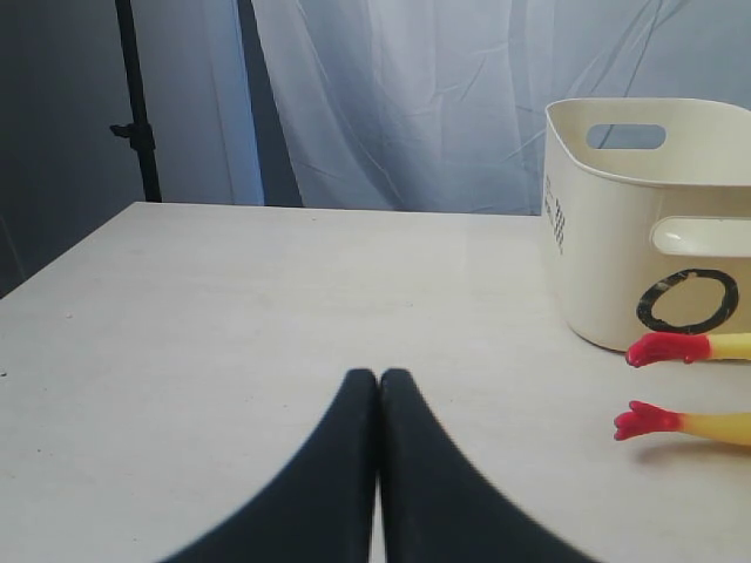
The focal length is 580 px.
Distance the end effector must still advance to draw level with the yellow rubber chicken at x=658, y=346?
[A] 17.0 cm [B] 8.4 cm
[A] 17.0 cm
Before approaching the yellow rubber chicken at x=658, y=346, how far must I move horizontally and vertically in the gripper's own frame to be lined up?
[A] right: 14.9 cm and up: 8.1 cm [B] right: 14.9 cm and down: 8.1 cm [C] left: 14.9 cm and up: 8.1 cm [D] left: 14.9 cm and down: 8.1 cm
[B] right: 14.9 cm and down: 8.1 cm
